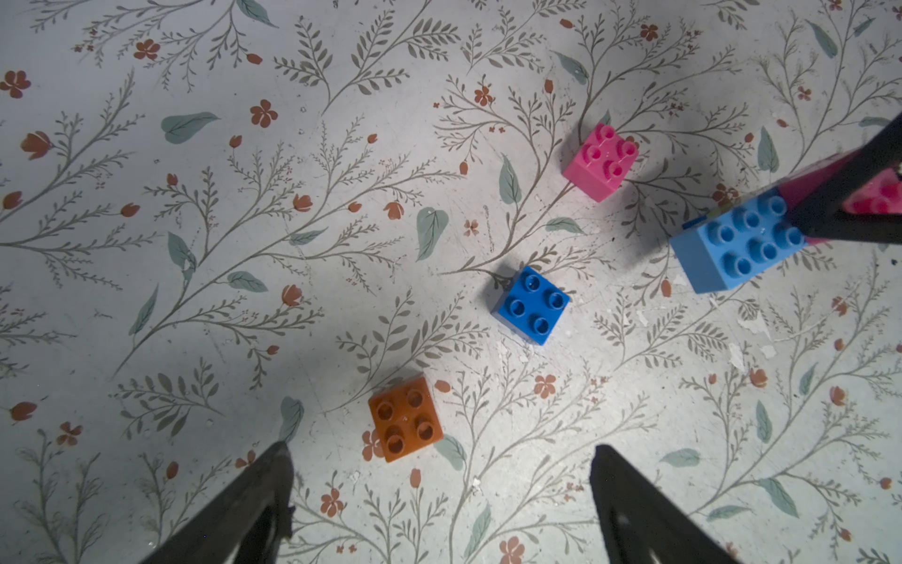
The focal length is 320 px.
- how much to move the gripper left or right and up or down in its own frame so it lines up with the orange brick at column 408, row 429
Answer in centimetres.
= 2.2 left, 5.0 down
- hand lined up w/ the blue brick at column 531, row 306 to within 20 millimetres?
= No.
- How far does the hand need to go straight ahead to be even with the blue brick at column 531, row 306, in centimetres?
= 9.1
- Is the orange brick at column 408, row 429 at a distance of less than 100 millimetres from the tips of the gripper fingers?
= Yes.
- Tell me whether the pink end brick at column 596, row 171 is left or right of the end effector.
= right
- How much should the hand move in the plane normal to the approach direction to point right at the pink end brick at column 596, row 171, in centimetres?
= 9.0 right, 5.7 up
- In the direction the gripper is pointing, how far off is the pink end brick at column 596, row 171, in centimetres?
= 14.0
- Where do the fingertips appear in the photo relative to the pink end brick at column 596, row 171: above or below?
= Below.
